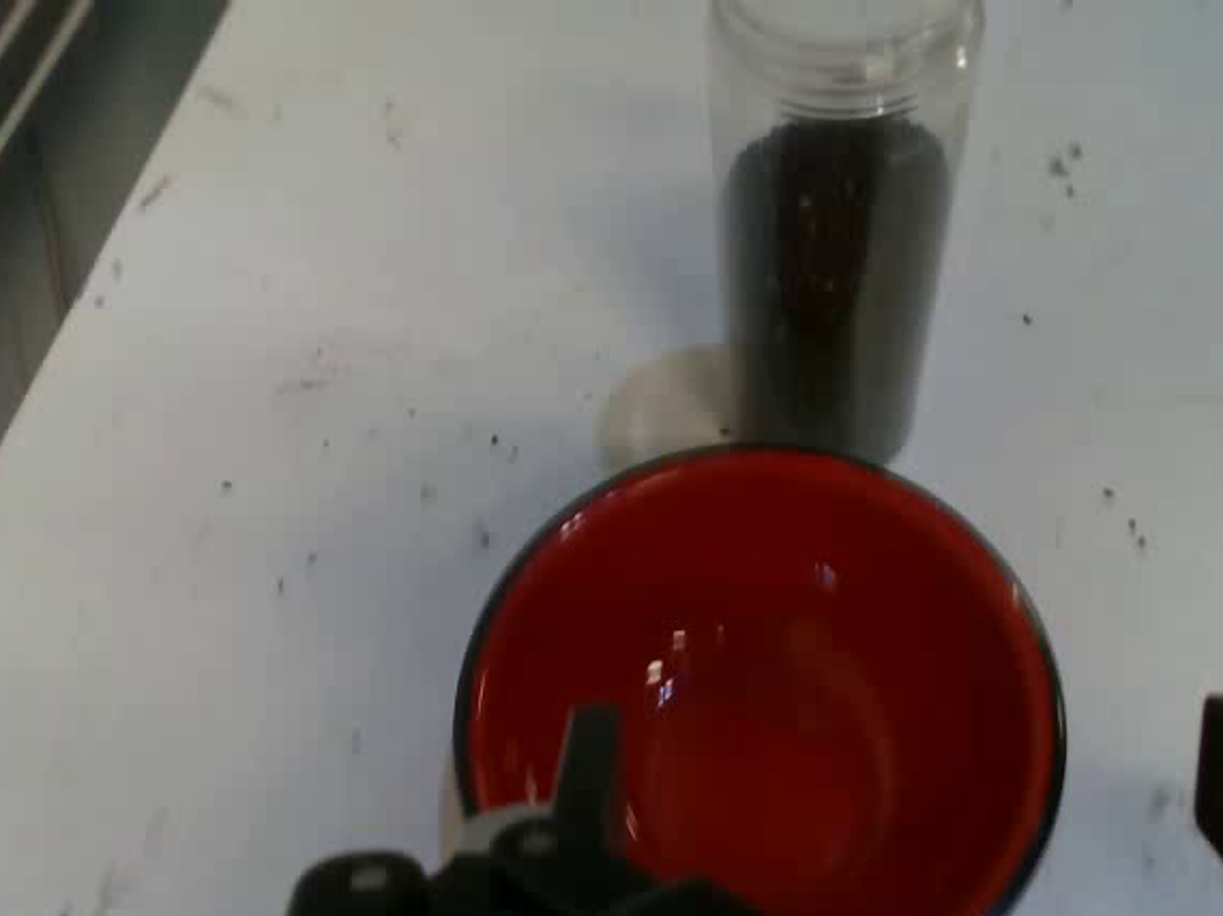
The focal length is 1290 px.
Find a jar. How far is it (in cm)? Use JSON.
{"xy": [840, 97], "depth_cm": 29.0}
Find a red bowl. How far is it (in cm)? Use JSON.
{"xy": [820, 659], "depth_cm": 39.7}
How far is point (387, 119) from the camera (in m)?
0.541
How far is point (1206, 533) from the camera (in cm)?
41.3
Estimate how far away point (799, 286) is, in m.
0.347
